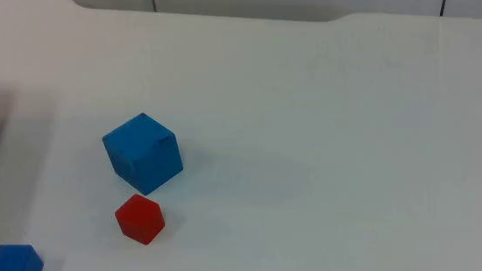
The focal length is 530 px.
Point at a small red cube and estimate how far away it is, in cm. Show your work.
Position in the image: (139, 217)
Edges: (125, 202), (157, 235)
Size in the image = sqrt((157 - 125)^2 + (235 - 202)^2) = 46 px
True size ≈ 4.1 cm
Depth = focal length * true size / size in the image = 530 * 4.1 / 46 = 47.2 cm
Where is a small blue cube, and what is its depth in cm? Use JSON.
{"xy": [17, 268], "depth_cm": 43.8}
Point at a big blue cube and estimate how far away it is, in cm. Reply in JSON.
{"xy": [143, 153], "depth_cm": 48.9}
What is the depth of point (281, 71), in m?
0.65
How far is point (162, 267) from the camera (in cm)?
46.8
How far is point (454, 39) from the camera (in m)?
0.68
